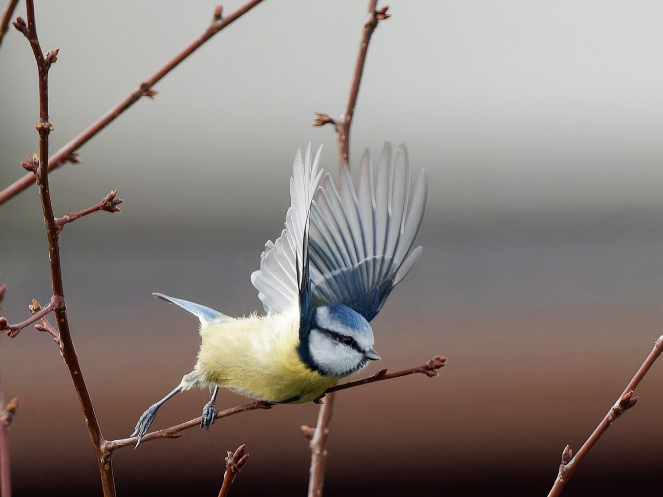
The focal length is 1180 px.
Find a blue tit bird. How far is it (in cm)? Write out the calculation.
Position in the image: (312, 287)
Opposite edges: (140, 440), (407, 161)
Size in pixels = √((407 − 140)² + (440 − 161)²) = 386 px
Physical size ≈ 12.2 cm
Distance from the camera = focal length × physical size ÷ size in pixels = 1180 × 12.2 ÷ 386 = 37.3 cm
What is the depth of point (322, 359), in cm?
36.7
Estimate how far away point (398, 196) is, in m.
0.363
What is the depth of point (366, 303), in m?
0.391
